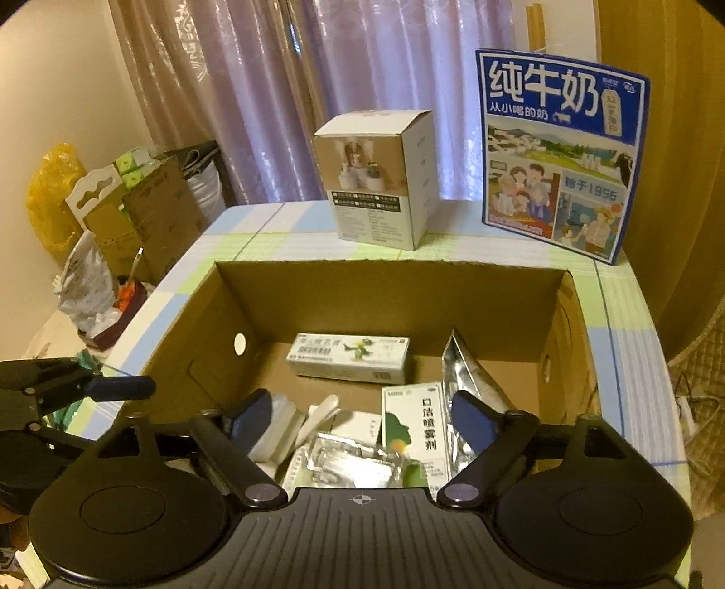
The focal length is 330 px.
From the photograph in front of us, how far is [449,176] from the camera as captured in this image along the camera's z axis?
105.9 cm

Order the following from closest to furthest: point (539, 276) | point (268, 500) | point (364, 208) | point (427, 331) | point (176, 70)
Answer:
1. point (268, 500)
2. point (539, 276)
3. point (427, 331)
4. point (364, 208)
5. point (176, 70)

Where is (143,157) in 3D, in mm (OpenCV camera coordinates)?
(-839, -590, 1008)

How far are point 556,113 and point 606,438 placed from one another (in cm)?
38.2

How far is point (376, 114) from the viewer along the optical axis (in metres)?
0.396

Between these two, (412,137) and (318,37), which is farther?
(318,37)

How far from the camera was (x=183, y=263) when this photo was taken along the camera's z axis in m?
0.552

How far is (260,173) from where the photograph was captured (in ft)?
4.358

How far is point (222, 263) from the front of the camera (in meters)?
0.299

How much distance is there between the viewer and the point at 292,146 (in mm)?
1129

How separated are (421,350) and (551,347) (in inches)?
5.02

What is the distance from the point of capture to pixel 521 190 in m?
0.397

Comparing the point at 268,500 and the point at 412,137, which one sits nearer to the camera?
the point at 268,500

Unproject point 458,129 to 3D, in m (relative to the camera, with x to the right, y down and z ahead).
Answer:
(0.291, -0.548, 0.892)

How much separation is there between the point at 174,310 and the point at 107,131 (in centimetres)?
142.0

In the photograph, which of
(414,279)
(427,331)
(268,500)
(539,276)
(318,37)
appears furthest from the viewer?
(318,37)

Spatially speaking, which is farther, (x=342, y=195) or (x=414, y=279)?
(x=342, y=195)

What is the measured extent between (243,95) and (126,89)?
82.9 centimetres

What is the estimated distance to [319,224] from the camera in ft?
1.798

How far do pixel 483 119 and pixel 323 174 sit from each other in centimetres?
22.4

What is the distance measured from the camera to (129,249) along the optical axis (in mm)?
928

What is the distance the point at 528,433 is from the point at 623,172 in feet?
1.256

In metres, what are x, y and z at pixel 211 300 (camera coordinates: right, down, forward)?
(-0.142, -0.010, 0.300)
